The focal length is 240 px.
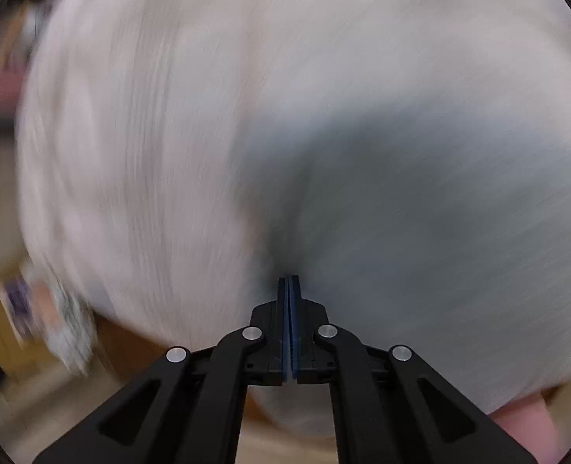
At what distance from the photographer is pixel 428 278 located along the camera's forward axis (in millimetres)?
123

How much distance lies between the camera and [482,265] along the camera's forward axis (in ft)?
0.362

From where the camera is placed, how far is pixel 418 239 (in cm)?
12.0

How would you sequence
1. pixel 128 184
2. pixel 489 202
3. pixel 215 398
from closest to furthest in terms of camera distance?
pixel 215 398 → pixel 489 202 → pixel 128 184

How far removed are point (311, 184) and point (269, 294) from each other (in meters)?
0.073

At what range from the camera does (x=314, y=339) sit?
79 mm

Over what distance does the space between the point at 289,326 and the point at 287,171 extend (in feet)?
0.268

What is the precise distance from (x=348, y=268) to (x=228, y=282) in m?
0.078

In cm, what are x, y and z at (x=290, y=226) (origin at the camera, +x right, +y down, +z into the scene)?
(0.3, -0.3, 13.8)

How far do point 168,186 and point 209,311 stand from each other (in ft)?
0.312

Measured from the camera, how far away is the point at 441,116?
10.2cm

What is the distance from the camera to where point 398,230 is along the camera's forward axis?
12.2 centimetres

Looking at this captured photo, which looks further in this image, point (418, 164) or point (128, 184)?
point (128, 184)

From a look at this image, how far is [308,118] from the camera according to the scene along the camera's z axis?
0.123 metres

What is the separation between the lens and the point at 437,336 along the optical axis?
12.8 centimetres

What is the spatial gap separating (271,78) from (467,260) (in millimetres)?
160

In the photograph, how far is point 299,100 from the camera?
0.400ft

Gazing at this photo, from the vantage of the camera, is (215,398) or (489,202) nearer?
(215,398)

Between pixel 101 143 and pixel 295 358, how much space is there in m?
0.232

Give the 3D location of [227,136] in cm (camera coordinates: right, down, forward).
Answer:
(-3.5, -5.8, 13.6)

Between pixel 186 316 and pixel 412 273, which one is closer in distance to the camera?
pixel 412 273

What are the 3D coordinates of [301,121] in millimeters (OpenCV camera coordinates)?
(9, -62, 124)

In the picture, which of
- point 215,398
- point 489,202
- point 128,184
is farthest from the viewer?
point 128,184
